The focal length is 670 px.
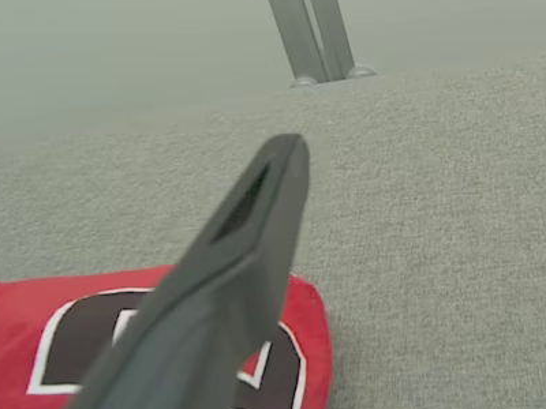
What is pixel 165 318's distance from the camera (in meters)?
0.080

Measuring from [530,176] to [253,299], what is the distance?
0.255m

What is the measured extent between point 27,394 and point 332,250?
0.452 feet

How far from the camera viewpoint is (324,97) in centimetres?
45.3

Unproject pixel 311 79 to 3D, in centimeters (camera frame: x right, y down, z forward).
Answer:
(4.5, -15.1, 81.8)

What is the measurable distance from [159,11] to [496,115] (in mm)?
542

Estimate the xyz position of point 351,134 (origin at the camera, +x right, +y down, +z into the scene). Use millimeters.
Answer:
(45, -41, 398)

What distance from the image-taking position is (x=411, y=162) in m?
0.352

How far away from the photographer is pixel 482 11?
71.3 cm

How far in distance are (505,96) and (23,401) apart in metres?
0.289

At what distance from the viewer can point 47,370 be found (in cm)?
22.0

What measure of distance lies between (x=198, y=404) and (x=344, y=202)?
26.9 cm

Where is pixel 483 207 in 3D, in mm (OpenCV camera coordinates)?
(96, 3, 302)

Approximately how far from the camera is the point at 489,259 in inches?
10.89

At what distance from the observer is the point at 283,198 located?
0.320 feet

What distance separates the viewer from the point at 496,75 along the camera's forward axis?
41.0 cm

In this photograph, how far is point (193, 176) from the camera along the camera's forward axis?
41.1 cm

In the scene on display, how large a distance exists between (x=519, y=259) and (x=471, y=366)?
54 mm
